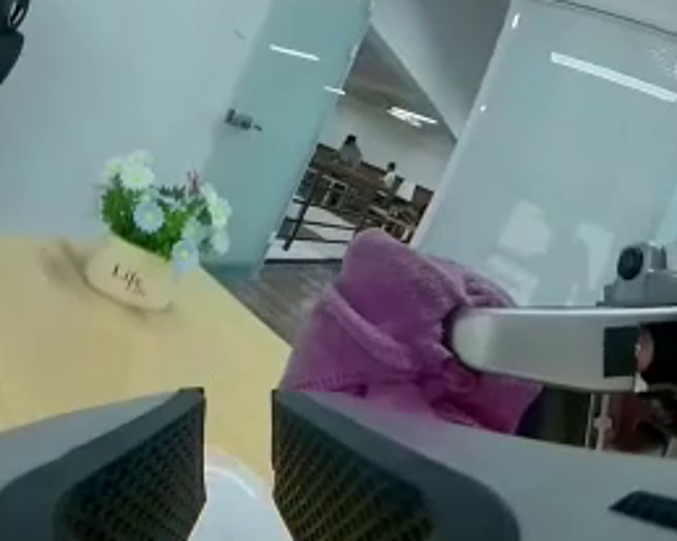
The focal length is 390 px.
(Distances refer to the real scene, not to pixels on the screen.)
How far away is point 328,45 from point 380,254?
242.0 cm

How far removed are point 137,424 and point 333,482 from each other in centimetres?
4.6

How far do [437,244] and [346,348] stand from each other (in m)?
2.146

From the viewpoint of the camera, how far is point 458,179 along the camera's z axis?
2171 mm

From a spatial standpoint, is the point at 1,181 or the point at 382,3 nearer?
the point at 1,181

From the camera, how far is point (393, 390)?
170 millimetres

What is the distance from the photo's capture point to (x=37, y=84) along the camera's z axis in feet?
3.392

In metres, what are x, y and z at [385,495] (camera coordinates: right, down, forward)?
(0.010, 0.043, 0.074)

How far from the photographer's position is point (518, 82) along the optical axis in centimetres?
200.1

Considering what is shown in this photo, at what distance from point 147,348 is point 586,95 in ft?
7.629

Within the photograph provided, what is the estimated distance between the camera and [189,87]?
5.178ft

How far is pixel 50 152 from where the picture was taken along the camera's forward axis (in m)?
1.211

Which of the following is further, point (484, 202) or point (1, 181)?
point (484, 202)

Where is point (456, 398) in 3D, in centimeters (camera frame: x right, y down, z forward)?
(5.2, 5.6, 17.6)

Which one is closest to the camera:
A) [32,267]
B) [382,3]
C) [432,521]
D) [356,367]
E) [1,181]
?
[432,521]

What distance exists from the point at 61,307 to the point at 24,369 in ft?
0.375

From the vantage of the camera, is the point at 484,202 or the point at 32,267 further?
the point at 484,202

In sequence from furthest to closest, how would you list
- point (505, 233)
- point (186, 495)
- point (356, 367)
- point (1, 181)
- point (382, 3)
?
point (382, 3) > point (505, 233) > point (1, 181) > point (356, 367) > point (186, 495)

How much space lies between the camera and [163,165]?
169.1 centimetres

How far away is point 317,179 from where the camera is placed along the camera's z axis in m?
3.401

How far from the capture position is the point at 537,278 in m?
2.041

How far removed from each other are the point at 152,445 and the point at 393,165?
388.4cm

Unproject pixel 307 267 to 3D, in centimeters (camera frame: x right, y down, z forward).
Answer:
(-28.3, -2.1, 366.7)
